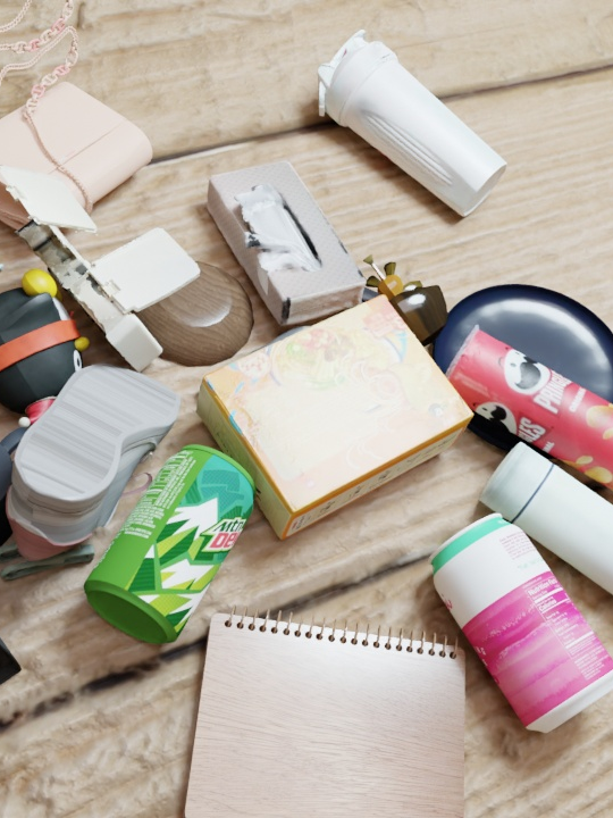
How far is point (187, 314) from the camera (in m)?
0.961
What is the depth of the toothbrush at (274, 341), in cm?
97.8
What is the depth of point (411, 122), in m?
1.065
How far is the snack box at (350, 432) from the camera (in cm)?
91.8
